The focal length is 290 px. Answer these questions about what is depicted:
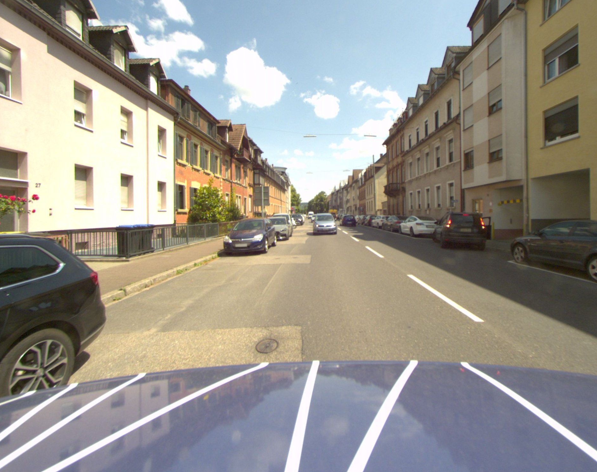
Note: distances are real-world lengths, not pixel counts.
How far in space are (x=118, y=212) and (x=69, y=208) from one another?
256 centimetres

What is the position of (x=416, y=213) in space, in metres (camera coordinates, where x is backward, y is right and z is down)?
(-29.43, 12.36, -2.38)

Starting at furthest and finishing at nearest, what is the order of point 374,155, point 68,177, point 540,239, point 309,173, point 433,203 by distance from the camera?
point 309,173
point 374,155
point 433,203
point 68,177
point 540,239

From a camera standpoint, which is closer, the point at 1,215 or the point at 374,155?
the point at 1,215

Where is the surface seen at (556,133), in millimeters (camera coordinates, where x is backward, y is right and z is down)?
(-11491, 11106, -4400)

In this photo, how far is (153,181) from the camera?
15.9m

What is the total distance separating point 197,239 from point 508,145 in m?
16.3

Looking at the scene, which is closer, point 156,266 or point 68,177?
point 156,266

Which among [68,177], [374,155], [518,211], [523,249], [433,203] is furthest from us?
[374,155]

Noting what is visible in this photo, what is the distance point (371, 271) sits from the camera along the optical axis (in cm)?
824

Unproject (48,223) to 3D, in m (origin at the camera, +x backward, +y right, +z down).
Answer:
(-10.29, -8.34, -0.45)

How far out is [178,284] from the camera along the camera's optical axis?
7647mm

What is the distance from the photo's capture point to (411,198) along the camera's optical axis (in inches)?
1224

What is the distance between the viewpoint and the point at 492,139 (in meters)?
14.9

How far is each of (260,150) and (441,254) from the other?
35675mm

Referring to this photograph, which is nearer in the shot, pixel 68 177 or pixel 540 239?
pixel 540 239

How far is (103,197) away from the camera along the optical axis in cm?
1267

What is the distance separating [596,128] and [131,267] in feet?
54.6

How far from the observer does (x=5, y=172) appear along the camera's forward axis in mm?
9217

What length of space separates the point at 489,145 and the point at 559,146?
14.1 ft

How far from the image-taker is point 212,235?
1695 centimetres

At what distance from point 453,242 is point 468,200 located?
28.9ft

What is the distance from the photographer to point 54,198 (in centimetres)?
1047
